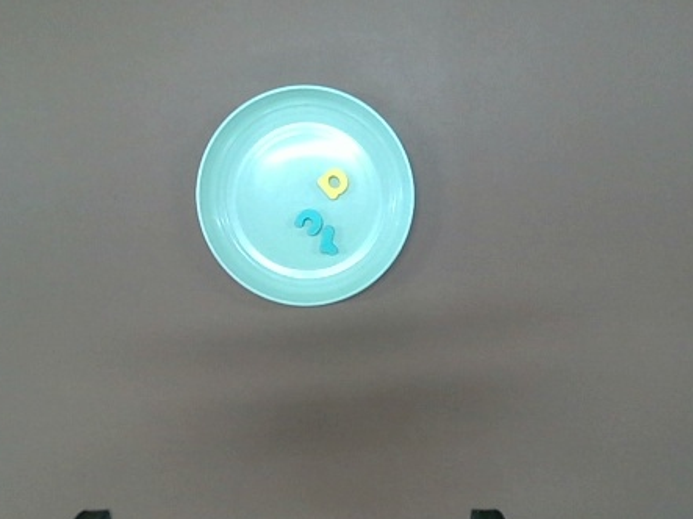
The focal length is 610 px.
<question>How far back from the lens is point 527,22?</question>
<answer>~0.555 m</answer>
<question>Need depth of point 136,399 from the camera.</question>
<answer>~0.603 m</answer>
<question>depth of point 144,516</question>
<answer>~0.619 m</answer>
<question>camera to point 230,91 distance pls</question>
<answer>~0.567 m</answer>
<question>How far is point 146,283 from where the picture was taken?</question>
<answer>~0.589 m</answer>
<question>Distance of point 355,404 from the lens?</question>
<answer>~0.599 m</answer>
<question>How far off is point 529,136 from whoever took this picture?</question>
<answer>~0.567 m</answer>
